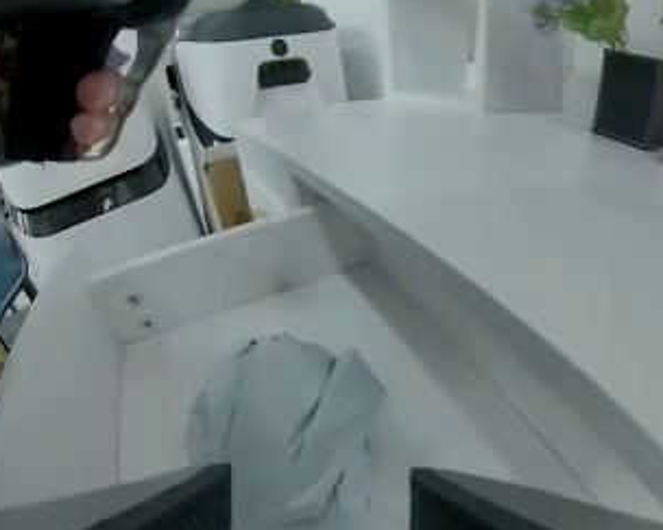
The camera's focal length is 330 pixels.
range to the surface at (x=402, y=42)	64cm
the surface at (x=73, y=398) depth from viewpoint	18cm
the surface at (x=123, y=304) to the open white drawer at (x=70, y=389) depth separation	10cm
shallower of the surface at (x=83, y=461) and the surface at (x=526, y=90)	the surface at (x=83, y=461)
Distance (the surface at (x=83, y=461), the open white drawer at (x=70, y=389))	5cm
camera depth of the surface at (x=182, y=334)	31cm
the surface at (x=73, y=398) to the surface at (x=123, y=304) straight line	12cm
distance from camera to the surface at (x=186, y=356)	28cm
